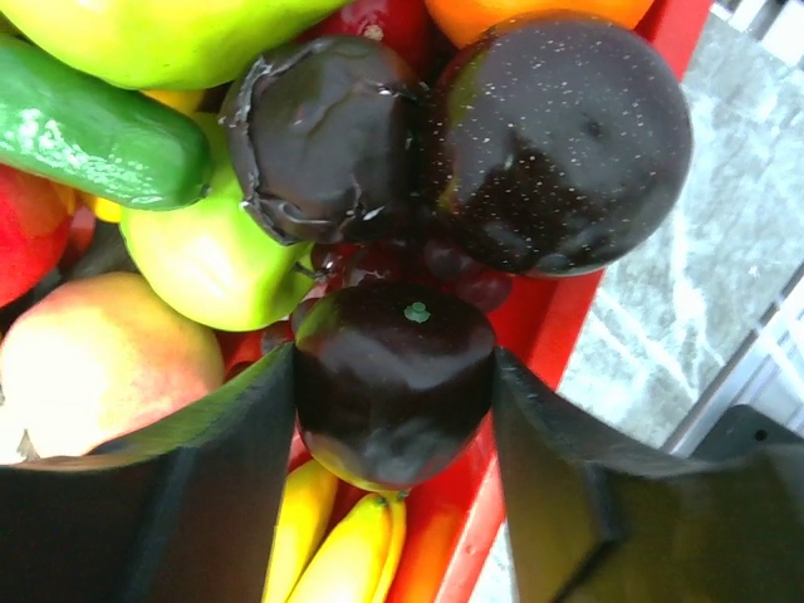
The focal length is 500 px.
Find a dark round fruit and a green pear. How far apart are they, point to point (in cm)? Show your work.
Dark round fruit: pixel (559, 135), depth: about 10.4 cm
Green pear: pixel (143, 44), depth: about 10.5 cm
Gap in the image plane: about 9.1 cm
Depth gap = 10.5 - 10.4 = 0.1 cm
Distance = sqrt(gap in the image plane^2 + depth gap^2) = sqrt(9.1^2 + 0.1^2) = 9.1 cm
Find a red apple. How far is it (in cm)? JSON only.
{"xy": [34, 204], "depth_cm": 15.3}
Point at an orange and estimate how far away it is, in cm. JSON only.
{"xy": [461, 19], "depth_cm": 14.1}
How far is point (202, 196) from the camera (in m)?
0.14
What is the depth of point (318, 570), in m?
0.20
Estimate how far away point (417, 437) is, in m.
0.12
